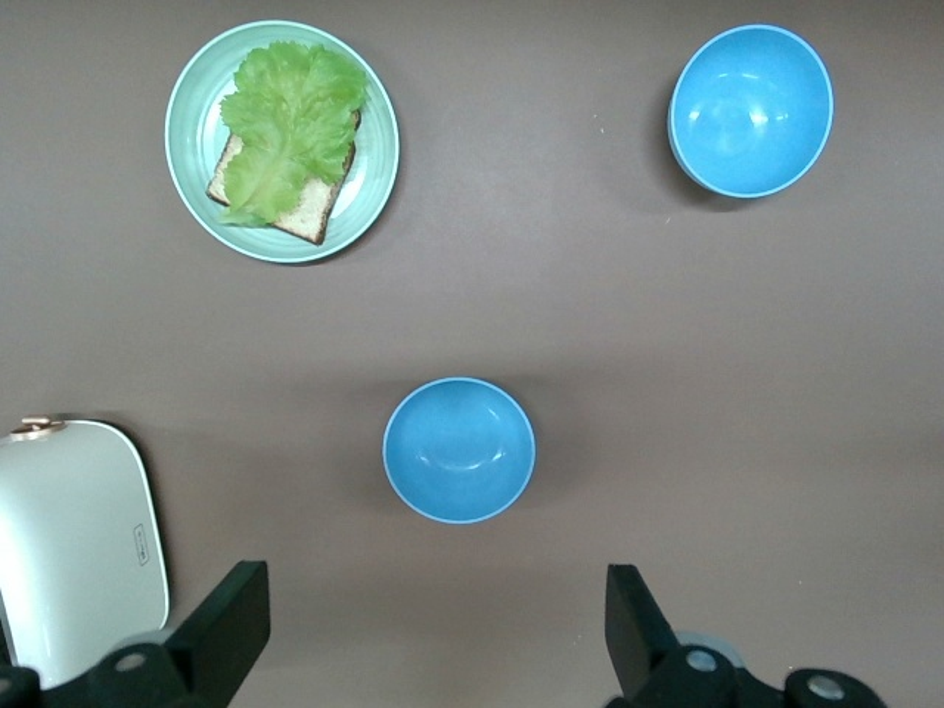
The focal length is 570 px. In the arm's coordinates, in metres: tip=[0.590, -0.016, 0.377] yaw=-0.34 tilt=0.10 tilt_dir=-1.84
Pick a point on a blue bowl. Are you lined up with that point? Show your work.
Blue bowl: at (460, 456)
Going straight down, the gripper lands at: (462, 350)
Error right in the image ~ -0.004 m
Error up in the image ~ -0.101 m
Image right, in the arm's axes = (cos(yaw), sin(yaw)) = (cos(-0.34), sin(-0.34)) = (0.943, -0.333)
Image up, in the arm's axes = (-sin(yaw), cos(yaw)) = (0.333, 0.943)
Move = error right * image right + error up * image up = -0.004 * (0.943, -0.333) + (-0.101) * (0.333, 0.943) = (-0.037, -0.094) m
Goal = tip + move = (0.590, -0.016) + (-0.037, -0.094) = (0.553, -0.110) m
Length of the move = sqrt((-0.037)**2 + (-0.094)**2) = 0.101 m
Lined up (within 0.02 m)? 0.101 >= 0.02, so no
